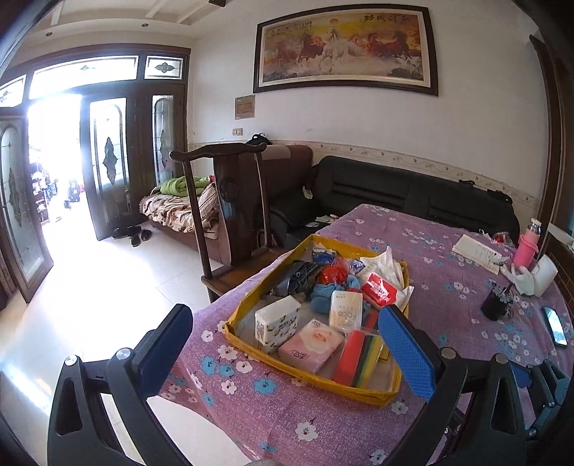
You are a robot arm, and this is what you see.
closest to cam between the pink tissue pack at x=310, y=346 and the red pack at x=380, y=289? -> Between the pink tissue pack at x=310, y=346 and the red pack at x=380, y=289, the one more in the foreground is the pink tissue pack.
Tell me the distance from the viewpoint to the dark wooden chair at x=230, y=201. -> Relative to the camera, the dark wooden chair at x=230, y=201 sits at a depth of 88.7 cm.
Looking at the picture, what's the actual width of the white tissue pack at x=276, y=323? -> The real width of the white tissue pack at x=276, y=323 is roughly 6.0 cm.
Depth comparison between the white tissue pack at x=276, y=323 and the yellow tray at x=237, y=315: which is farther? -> Of the white tissue pack at x=276, y=323 and the yellow tray at x=237, y=315, the one farther from the camera is the yellow tray.
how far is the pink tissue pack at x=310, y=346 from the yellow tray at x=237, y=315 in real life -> From the yellow tray at x=237, y=315 to the pink tissue pack at x=310, y=346 it is 10.4 cm.
